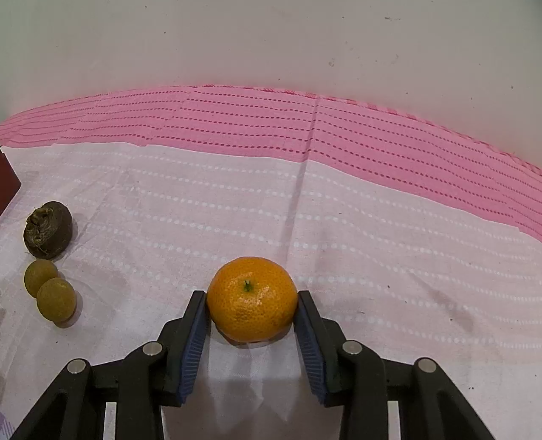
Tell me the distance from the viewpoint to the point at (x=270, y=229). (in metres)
0.157 metres
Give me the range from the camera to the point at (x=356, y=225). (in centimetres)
16.2 centimetres
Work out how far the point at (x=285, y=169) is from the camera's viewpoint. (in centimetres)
19.5 centimetres
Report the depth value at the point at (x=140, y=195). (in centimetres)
17.3 centimetres
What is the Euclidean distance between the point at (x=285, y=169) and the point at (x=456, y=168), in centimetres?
18.6 centimetres
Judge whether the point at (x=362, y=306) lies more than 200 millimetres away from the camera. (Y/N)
N
